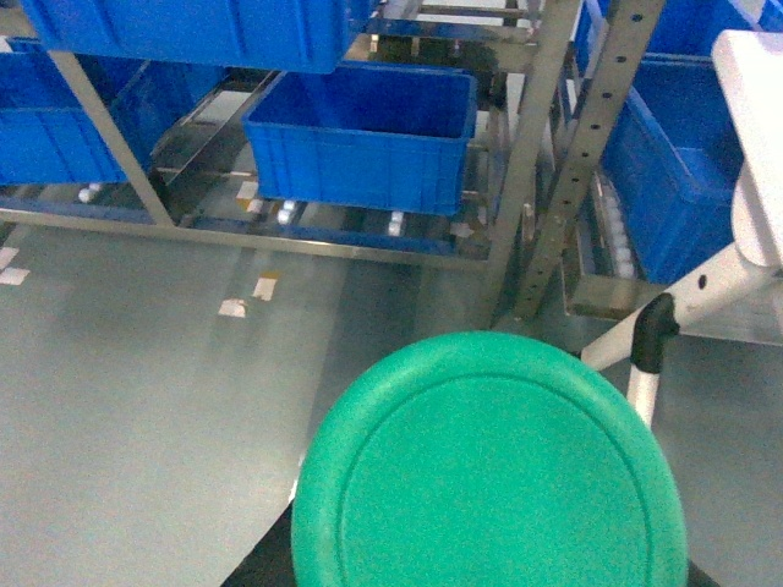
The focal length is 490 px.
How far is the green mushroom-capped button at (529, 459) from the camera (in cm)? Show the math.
Real size ≈ 5.0 cm
Edge pixels: (305, 459), (664, 459)
Size in pixels = 664 − 305 = 359 px
Depth = focal length × real size ÷ size in pixels = 490 × 5.0 ÷ 359 = 6.8 cm
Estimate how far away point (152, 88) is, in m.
1.127
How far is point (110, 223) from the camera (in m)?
0.998
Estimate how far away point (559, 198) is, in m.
0.813
